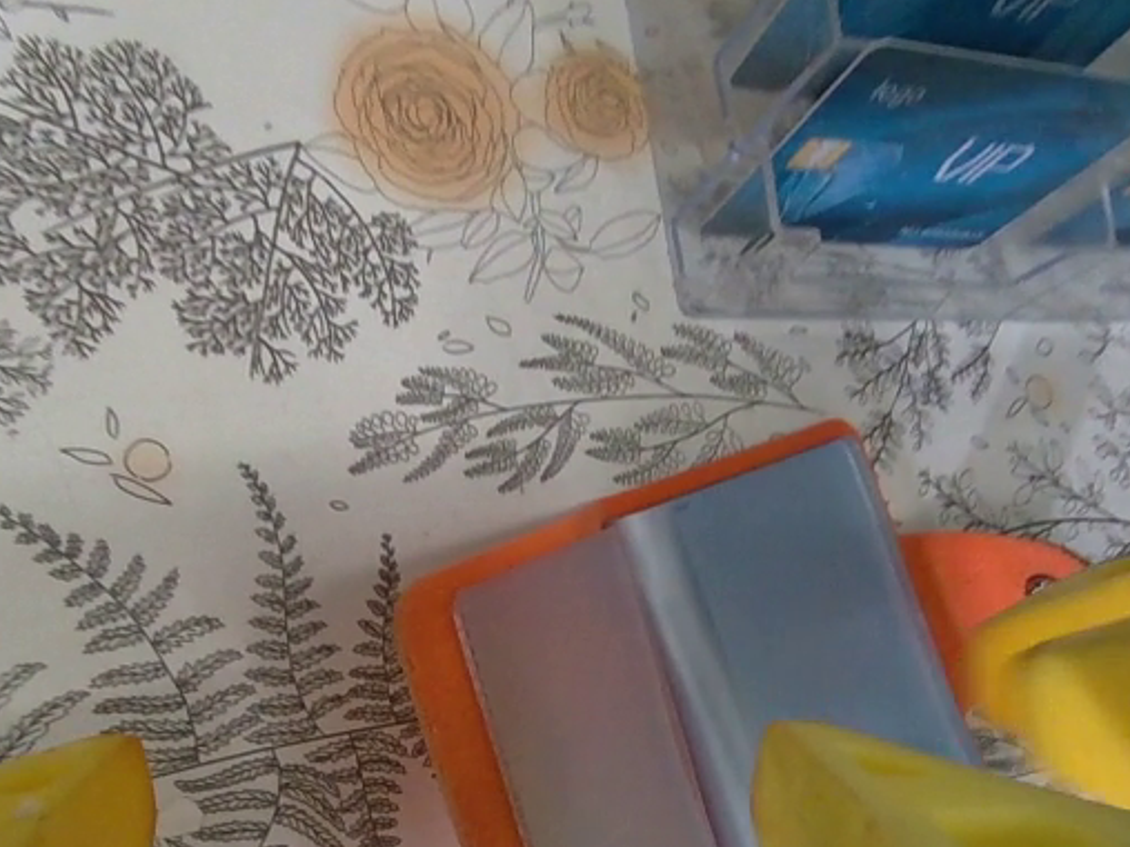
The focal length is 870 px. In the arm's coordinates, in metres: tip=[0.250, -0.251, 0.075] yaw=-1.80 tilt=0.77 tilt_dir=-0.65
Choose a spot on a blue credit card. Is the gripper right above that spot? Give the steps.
Blue credit card: at (926, 152)
Spot straight below the gripper: (324, 735)
Gap right in the picture ≈ 0.116 m
Gap up in the picture ≈ 0.112 m
Picture right, in the arm's axes = (cos(yaw), sin(yaw)) = (cos(-1.80), sin(-1.80)) = (-0.227, -0.974)
Picture up, in the arm's axes = (-sin(yaw), cos(yaw)) = (0.974, -0.227)
Move = gap right × picture right + gap up × picture up = 0.116 × (-0.227, -0.974) + 0.112 × (0.974, -0.227) = (0.083, -0.138) m
Goal = tip + move = (0.250, -0.251) + (0.083, -0.138) = (0.333, -0.389) m
Length of the move = √(0.083² + (-0.138)²) = 0.161 m
Lined up (within 0.02 m)? 0.161 ≥ 0.02, so no
